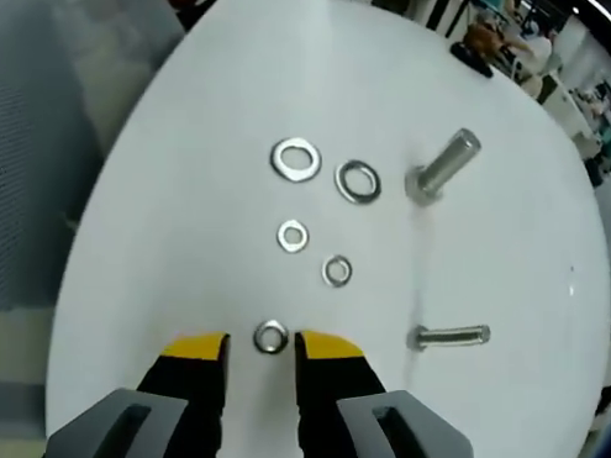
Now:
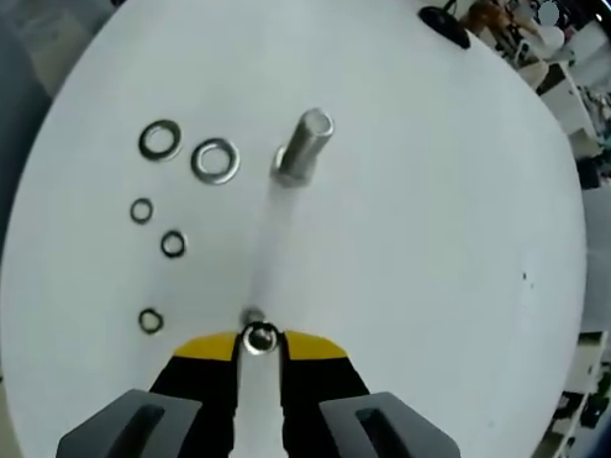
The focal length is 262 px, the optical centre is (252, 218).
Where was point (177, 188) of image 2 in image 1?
[327, 209]
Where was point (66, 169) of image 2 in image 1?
[167, 186]
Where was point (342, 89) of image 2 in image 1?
[430, 119]
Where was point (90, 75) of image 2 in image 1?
[181, 87]
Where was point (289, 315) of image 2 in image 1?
[442, 328]
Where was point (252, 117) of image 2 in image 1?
[376, 142]
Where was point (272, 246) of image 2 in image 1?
[422, 262]
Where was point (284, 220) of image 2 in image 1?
[426, 237]
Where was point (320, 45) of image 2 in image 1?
[400, 80]
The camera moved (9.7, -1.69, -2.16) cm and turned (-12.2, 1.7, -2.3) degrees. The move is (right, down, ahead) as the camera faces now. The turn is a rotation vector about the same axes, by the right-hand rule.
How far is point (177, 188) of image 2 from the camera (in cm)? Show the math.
Match in image 1: (327, 209)
Lens distortion: small
Without the rotation = (327, 209) rotated by (12.2, -1.7, 2.3) degrees = (322, 155)
Disparity in x = 322 - 177 = 145 px
Pixels from centre = 322 - 252 = 70 px
Depth = (focal length · move right - pixels from centre · move ahead) / disparity = (262 · 9.7 - 70 · (-2.16)) / 145 = (2541.4 - (-151.2)) / 145 = 2692.6 / 145 = 18.6 cm
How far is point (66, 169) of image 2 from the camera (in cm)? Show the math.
Match in image 1: (167, 186)
Lens distortion: too large to triangulate
Estimated depth ≈ 17.5 cm
